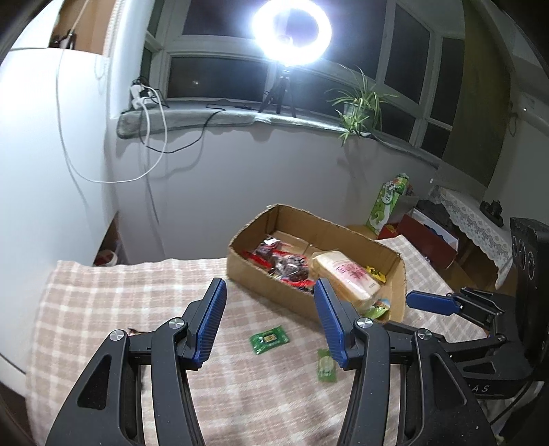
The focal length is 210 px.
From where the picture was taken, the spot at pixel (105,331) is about 7.3 in away.
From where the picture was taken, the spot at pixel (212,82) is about 41.8 in away.
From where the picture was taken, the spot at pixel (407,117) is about 60.2 in away.
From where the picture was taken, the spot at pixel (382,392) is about 1.6 in away.
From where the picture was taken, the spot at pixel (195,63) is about 37.2 in away.
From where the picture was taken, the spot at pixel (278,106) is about 25.7 in away.
